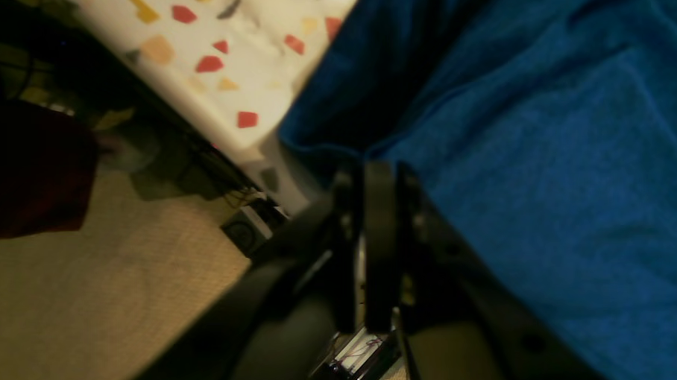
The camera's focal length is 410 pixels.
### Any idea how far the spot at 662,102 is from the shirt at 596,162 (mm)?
51

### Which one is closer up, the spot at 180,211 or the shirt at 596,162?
shirt at 596,162

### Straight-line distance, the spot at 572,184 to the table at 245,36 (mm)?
152

